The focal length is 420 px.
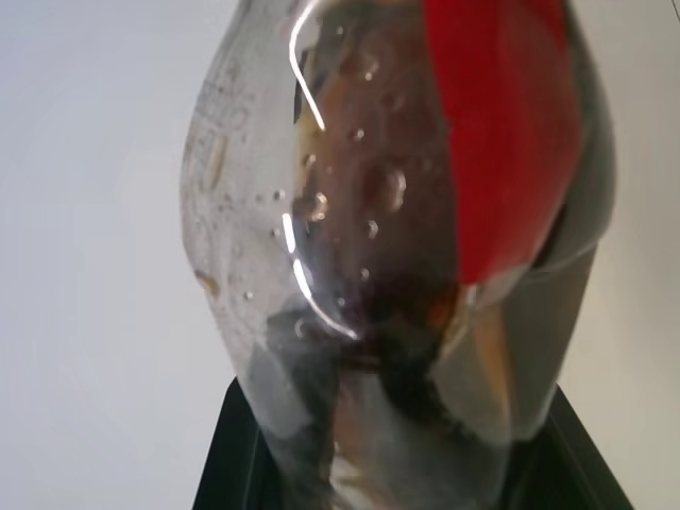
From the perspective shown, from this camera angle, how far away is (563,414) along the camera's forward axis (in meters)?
0.07

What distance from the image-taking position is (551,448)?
0.07 m

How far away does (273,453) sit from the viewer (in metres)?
0.07

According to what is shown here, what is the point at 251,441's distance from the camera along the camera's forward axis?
0.07 m
